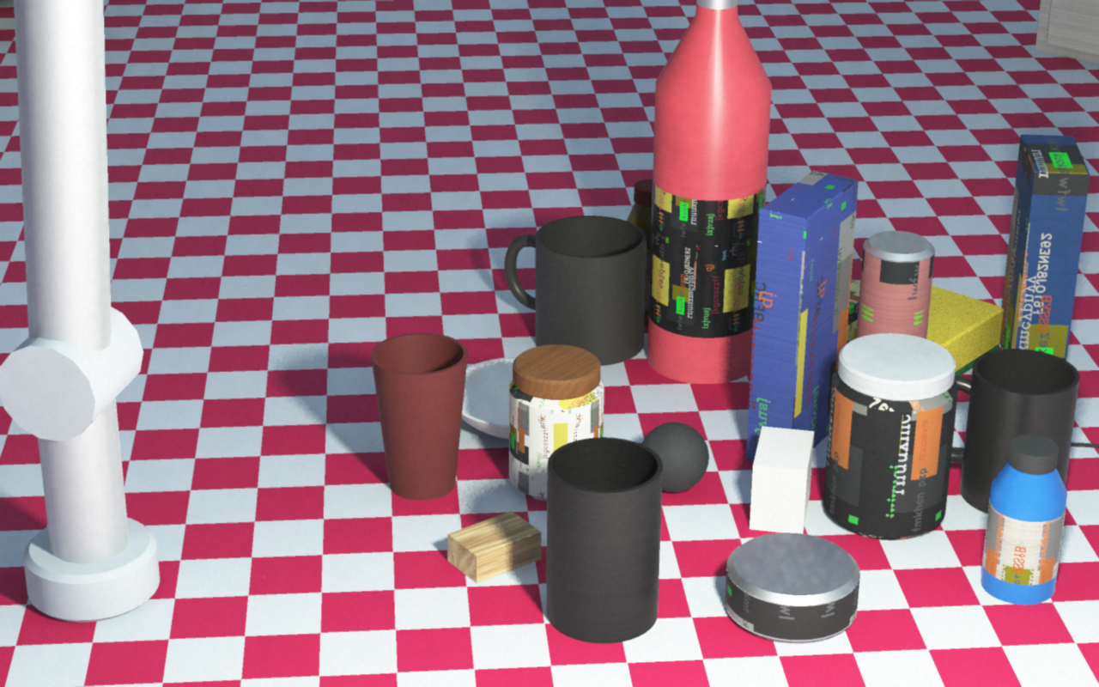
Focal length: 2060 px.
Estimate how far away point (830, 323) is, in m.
1.499
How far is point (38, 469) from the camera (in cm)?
149.4
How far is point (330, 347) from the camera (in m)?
1.681
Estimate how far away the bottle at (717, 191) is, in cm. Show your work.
Real span ≈ 8.6 cm
Edge pixels: (653, 190), (765, 193)
Apparent span = sqrt((765 - 653)^2 + (193 - 190)^2) = 112 px
Depth = focal length * real span / apparent span = 2060 * 8.6 / 112 = 158.2 cm
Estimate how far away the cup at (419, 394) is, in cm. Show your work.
Real span ≈ 11.8 cm
Edge pixels: (419, 333), (419, 500)
Apparent span = 500 - 333 = 167 px
Depth = focal length * real span / apparent span = 2060 * 11.8 / 167 = 145.6 cm
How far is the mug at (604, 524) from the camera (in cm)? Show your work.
Real span ≈ 13.0 cm
Edge pixels: (603, 643), (605, 437)
Apparent span = sqrt((605 - 603)^2 + (643 - 437)^2) = 206 px
Depth = focal length * real span / apparent span = 2060 * 13.0 / 206 = 130.0 cm
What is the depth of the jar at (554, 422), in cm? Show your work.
Real span ≈ 6.5 cm
Edge pixels: (509, 422), (603, 422)
Apparent span = 603 - 509 = 94 px
Depth = focal length * real span / apparent span = 2060 * 6.5 / 94 = 142.4 cm
